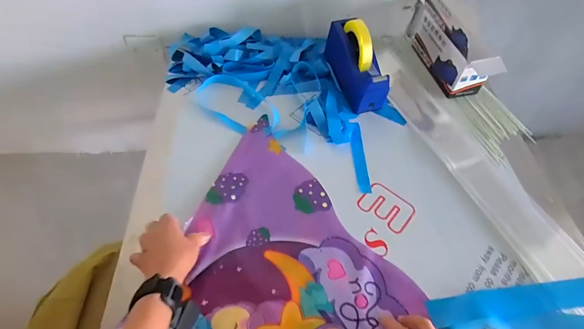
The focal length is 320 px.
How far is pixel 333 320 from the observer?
18.27 inches

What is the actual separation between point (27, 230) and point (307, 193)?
1014mm

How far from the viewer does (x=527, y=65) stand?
116.5cm

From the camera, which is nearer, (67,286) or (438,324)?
(438,324)

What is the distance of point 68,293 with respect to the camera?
0.53 metres

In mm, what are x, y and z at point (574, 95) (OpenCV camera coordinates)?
(996, -245, 1124)

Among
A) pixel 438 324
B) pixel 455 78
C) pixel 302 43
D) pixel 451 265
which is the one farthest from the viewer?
pixel 302 43

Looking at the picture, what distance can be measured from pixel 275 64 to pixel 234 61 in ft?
0.32

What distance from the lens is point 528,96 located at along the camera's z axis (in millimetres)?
1193

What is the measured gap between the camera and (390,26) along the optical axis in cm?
83.8

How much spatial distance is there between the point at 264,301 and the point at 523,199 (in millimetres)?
499

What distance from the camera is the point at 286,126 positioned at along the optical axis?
0.67m

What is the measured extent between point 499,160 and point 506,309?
291 mm

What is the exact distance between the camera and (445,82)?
73.1cm

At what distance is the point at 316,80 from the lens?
2.375 feet

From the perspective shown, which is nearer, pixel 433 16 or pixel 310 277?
pixel 310 277

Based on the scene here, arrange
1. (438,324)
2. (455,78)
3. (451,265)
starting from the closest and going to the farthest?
1. (438,324)
2. (451,265)
3. (455,78)

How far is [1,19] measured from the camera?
1.19 m

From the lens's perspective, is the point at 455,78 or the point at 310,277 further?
the point at 455,78

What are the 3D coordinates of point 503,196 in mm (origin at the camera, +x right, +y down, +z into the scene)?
(393, 60, 590)

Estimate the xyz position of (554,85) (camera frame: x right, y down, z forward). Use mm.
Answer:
(920, -279, 1118)

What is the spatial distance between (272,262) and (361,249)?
0.15 meters

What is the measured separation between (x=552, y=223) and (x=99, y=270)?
2.589ft
